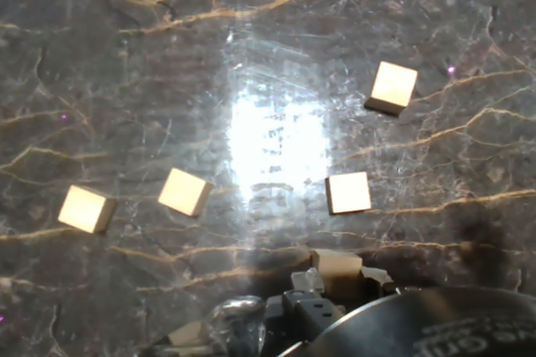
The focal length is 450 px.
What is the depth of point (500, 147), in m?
0.25
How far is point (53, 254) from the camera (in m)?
0.25
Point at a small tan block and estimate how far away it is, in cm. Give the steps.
Position in the image: (396, 77)
Endpoints: (384, 111), (399, 65)
Size in pixels = √((399 - 384)² + (111 - 65)²) = 48 px
Actual size ≈ 2.5 cm
Depth = focal length × actual size / size in pixels = 450 × 2.5 / 48 = 23.4 cm
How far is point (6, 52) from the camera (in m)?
0.26
